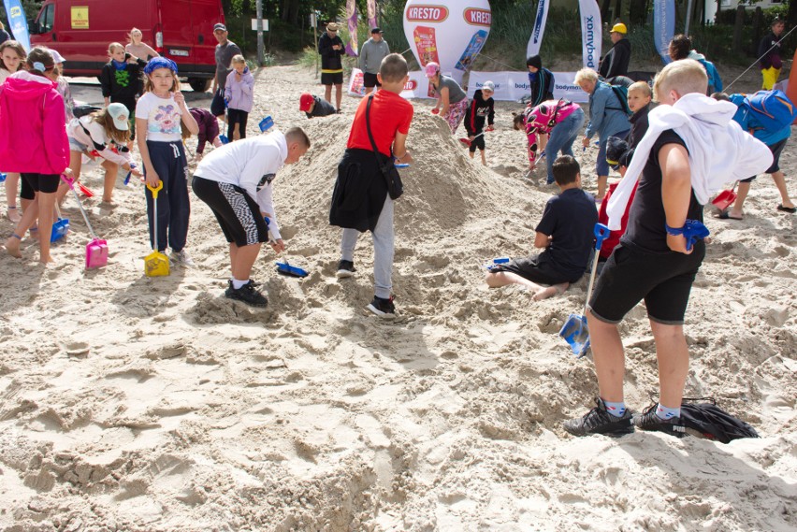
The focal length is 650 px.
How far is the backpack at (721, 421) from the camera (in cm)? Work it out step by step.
Edges: (682, 399), (758, 437)
True span ≈ 40.5 cm
Apparent span = √((758 − 682)² + (437 − 399)²) = 85 px
Depth = focal length × true span / apparent span = 650 × 40.5 / 85 = 309.7 cm
